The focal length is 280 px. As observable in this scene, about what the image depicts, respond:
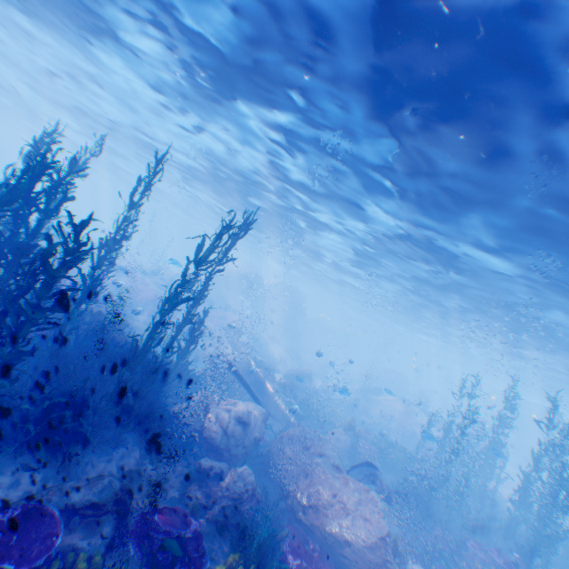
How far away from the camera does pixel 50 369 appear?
31.1ft

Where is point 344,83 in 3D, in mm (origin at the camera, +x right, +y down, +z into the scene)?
(1821, -6110, 8633)

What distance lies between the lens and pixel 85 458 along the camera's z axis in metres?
7.73

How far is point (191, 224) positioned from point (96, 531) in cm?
5574

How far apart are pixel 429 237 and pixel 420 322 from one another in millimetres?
24875

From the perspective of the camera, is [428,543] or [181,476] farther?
[428,543]

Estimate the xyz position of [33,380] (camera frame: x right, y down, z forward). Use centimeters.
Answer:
(-770, 293, 872)

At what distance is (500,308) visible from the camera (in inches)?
754

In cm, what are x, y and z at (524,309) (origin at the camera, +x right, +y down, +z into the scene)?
(1482, 156, 1753)

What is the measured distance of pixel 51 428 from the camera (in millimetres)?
7293

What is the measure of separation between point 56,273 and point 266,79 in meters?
9.12

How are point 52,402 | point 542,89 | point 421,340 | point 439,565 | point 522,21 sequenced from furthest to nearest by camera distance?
point 421,340 → point 439,565 → point 52,402 → point 542,89 → point 522,21

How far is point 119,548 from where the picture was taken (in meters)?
6.07

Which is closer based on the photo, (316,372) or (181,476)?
(181,476)

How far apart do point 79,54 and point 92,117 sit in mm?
10476

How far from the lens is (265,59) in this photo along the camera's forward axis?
9.25 m

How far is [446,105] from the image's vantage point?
7715mm

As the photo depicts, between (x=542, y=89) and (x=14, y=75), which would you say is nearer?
(x=542, y=89)

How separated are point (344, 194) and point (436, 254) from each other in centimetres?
652

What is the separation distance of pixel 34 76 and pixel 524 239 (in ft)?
108

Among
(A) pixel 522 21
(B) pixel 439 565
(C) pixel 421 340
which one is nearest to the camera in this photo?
(A) pixel 522 21

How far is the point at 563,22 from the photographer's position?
17.0ft

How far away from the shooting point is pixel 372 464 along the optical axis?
1139 centimetres
